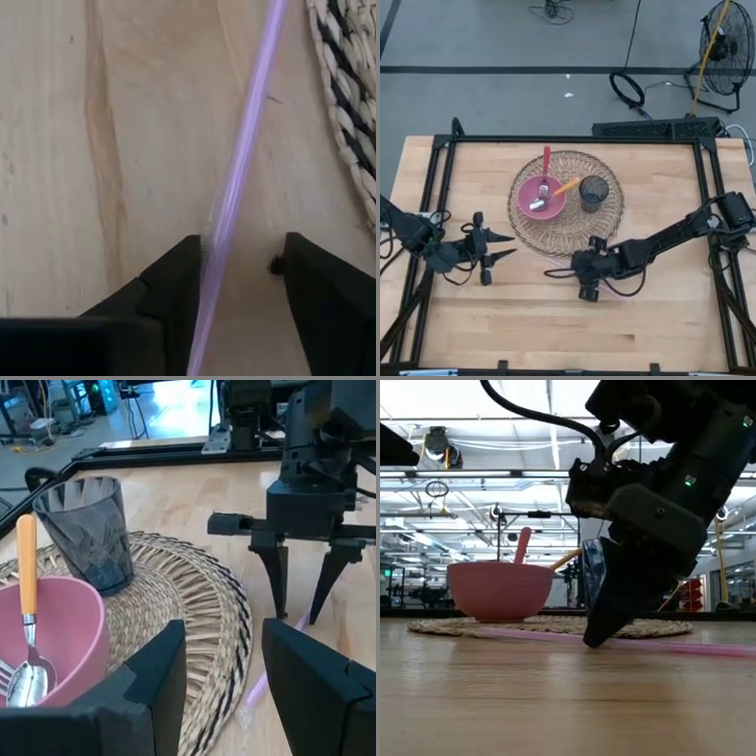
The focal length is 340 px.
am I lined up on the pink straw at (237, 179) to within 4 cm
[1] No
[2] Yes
[2] Yes
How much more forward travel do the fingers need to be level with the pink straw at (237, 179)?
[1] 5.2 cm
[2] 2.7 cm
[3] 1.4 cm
[3] 1.4 cm
